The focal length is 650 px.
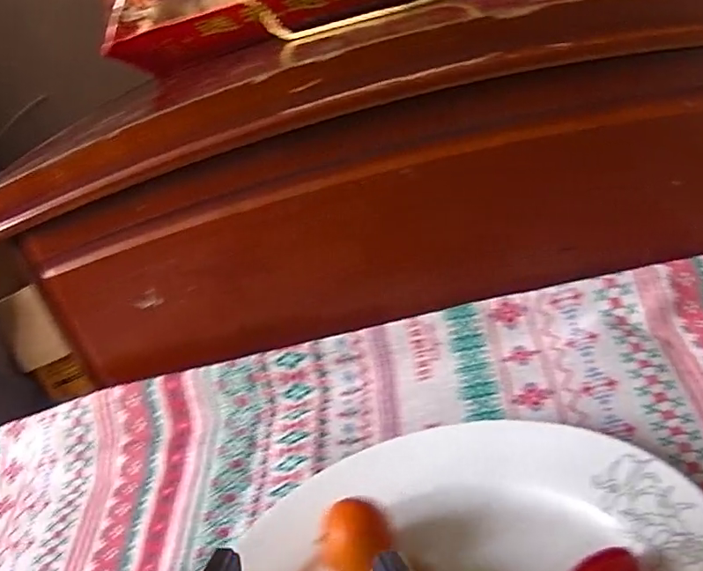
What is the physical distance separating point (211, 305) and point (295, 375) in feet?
0.20

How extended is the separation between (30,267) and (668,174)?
1.185 feet

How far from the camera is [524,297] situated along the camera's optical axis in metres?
0.34

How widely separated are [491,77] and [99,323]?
0.26 metres

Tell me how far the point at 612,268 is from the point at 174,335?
250 millimetres

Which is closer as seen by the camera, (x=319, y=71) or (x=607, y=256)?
(x=319, y=71)

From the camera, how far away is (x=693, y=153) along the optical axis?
306 mm

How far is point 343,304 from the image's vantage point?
14.04 inches

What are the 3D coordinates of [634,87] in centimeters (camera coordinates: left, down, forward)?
(-13.8, -10.2, 29.2)

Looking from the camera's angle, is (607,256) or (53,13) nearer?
(607,256)

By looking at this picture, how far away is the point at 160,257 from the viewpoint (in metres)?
0.35

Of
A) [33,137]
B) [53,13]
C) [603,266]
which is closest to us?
[603,266]

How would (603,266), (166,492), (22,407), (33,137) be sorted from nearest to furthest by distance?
(166,492), (603,266), (22,407), (33,137)

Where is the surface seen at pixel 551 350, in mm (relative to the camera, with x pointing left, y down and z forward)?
(-100, 30, 318)

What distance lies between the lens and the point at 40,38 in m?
0.68

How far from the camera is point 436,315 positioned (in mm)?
348

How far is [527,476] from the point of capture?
0.813 ft

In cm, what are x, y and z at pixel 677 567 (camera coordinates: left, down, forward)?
(-11.4, 9.0, 18.9)

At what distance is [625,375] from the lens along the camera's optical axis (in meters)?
0.29

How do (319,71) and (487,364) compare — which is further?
(487,364)

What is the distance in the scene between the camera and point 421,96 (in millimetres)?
300

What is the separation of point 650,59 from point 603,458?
0.626 ft

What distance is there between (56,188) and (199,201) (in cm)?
7.6
